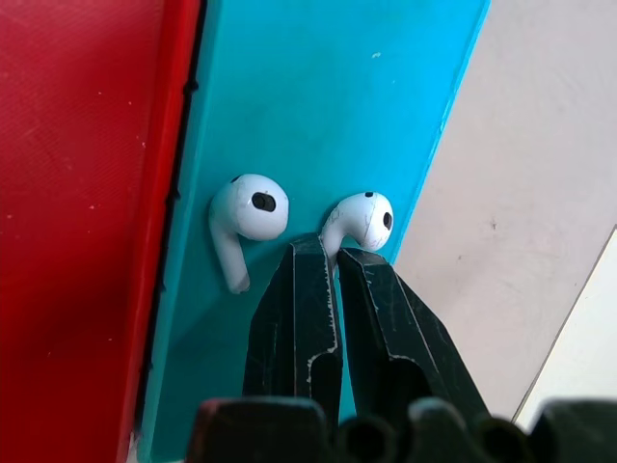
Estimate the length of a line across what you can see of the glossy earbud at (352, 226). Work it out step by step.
Real size ≈ 1.9 cm
Edges: (320, 236), (393, 214)
Size in the image = sqrt((393 - 320)^2 + (236 - 214)^2) = 76 px
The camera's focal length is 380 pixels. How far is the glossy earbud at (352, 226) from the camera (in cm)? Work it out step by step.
Distance = focal length * real size / size in the image = 380 * 1.9 / 76 = 9.5 cm
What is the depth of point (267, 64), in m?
0.084
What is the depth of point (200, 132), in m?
0.079
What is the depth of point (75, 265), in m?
0.086
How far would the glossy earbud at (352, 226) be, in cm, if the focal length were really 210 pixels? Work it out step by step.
Distance = focal length * real size / size in the image = 210 * 1.9 / 76 = 5.2 cm
